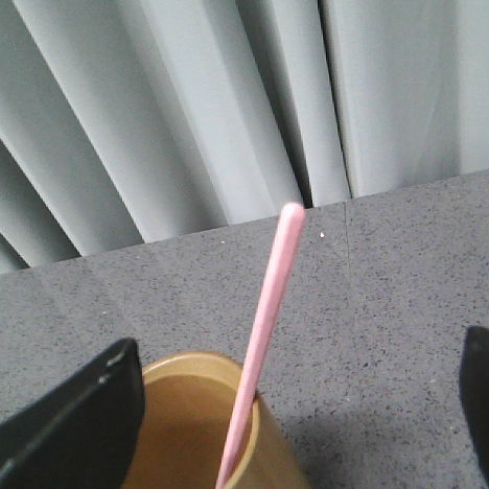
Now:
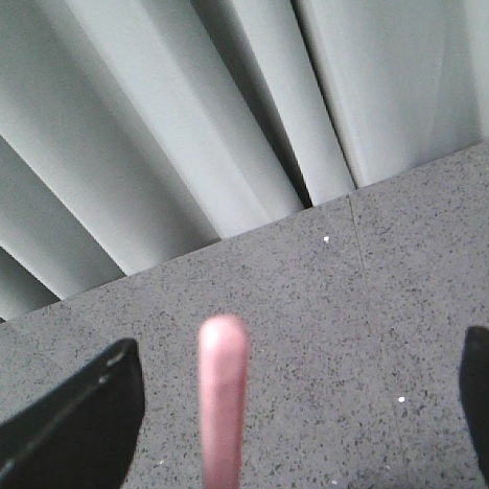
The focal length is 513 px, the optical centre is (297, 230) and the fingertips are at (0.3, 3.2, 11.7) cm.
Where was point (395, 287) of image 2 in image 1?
[372, 275]
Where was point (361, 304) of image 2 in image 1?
[343, 285]
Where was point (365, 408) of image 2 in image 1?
[336, 358]
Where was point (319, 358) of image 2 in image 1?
[304, 321]
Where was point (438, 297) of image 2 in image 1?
[404, 286]
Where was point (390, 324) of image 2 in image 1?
[364, 301]
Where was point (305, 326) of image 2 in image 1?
[296, 296]
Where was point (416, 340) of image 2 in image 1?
[382, 314]
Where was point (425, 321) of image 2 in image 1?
[392, 302]
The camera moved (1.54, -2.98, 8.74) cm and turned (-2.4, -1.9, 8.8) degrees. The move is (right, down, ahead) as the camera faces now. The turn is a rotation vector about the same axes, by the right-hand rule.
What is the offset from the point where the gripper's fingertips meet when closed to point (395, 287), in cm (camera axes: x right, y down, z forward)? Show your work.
In image 1: (372, 275)
Lens distortion: small
Corrected for the turn = (372, 275) rotated by (2.4, 1.9, -8.8) degrees = (394, 240)
Shift in y = 240 - 287 = -47 px
Pixels from centre = 240 - 230 = 10 px
Depth = (focal length · move down - pixels from centre · move ahead) / shift = (513 · (-2.98) - 10 · 8.74) / (-47) = (-1528.74 - 87.4) / (-47) = -1616.14 / (-47) = 34.4 cm
Right of the camera = (x - centre x) · depth / focal length = (395 - 297) · 34.4 / 513 = 6.6 cm
Down from the camera = (y - centre y) · depth / focal length = (287 - 230) · 34.4 / 513 = 3.8 cm
From the fingertips = (right, down, depth) - fingertips = (6.6, 3.8, 34.4) - (0.3, 3.2, 11.7) = (6.3, 0.6, 22.7) cm
Between the fingers? no
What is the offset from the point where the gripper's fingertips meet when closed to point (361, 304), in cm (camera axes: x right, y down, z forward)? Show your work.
In image 1: (343, 285)
Lens distortion: small
Corrected for the turn = (343, 285) rotated by (2.4, 1.9, -8.8) degrees = (366, 255)
Shift in y = 255 - 304 = -49 px
Pixels from centre = 255 - 230 = 25 px
Depth = (focal length · move down - pixels from centre · move ahead) / shift = (513 · (-2.98) - 25 · 8.74) / (-49) = (-1528.74 - 218.5) / (-49) = -1747.24 / (-49) = 35.7 cm
Right of the camera = (x - centre x) · depth / focal length = (361 - 297) · 35.7 / 513 = 4.5 cm
Down from the camera = (y - centre y) · depth / focal length = (304 - 230) · 35.7 / 513 = 5.1 cm
From the fingertips = (right, down, depth) - fingertips = (4.5, 5.1, 35.7) - (0.3, 3.2, 11.7) = (4.2, 1.9, 24.0) cm
Between the fingers? no
